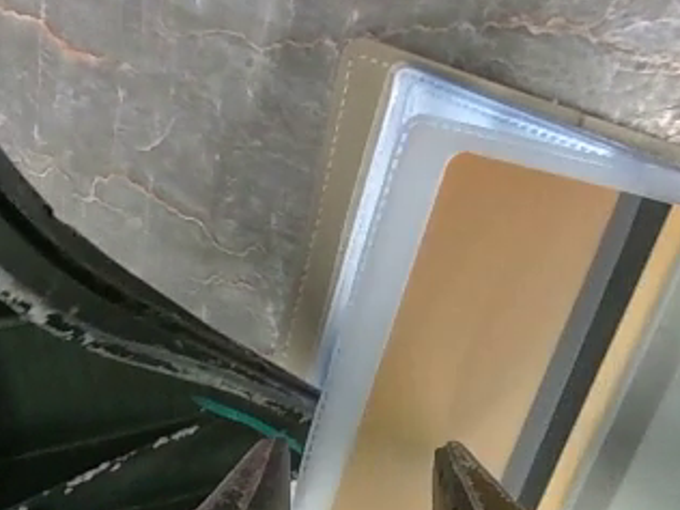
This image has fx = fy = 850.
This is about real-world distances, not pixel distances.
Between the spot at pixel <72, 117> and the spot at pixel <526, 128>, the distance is 15.3cm.
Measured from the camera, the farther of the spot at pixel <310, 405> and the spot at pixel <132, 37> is the spot at pixel <132, 37>.
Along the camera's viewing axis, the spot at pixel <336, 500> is 18.7cm out.
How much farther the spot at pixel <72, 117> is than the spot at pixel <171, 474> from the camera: 9.1cm.
